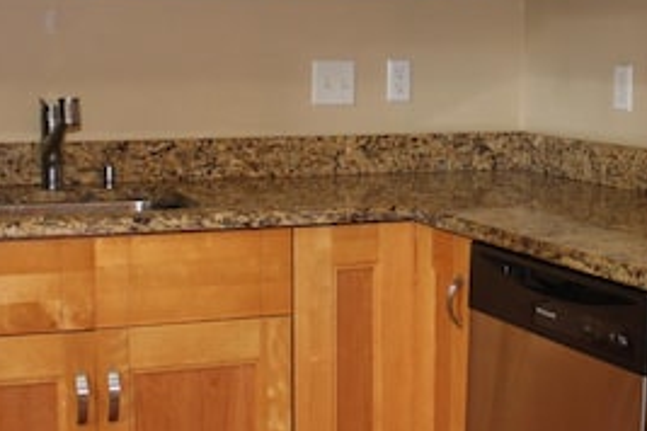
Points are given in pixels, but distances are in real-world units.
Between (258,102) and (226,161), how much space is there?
17 centimetres

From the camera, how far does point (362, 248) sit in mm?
2613

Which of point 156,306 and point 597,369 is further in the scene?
point 156,306

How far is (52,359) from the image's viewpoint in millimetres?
2459

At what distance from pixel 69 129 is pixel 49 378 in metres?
0.72

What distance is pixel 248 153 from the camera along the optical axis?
309 centimetres

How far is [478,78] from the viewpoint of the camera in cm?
333

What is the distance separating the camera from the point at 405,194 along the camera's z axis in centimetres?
279

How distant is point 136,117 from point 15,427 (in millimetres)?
867

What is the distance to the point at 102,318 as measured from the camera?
247 centimetres

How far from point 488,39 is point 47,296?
4.83ft

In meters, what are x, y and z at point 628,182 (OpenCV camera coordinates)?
(0.71, -0.08, 2.87)

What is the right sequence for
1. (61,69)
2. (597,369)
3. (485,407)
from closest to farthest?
(597,369) → (485,407) → (61,69)

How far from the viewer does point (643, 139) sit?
286cm

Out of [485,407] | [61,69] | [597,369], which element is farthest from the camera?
[61,69]

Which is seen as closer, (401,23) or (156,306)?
(156,306)

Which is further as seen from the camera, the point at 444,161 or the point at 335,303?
the point at 444,161

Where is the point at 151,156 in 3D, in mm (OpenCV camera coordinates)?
(-416, -145, 3017)

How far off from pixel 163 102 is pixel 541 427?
132cm

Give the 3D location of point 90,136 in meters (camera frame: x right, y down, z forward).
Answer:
(-0.56, -0.19, 2.99)

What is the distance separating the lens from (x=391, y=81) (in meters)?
3.25

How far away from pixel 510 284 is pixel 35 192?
1.20 meters

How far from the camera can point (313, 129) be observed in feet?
10.4
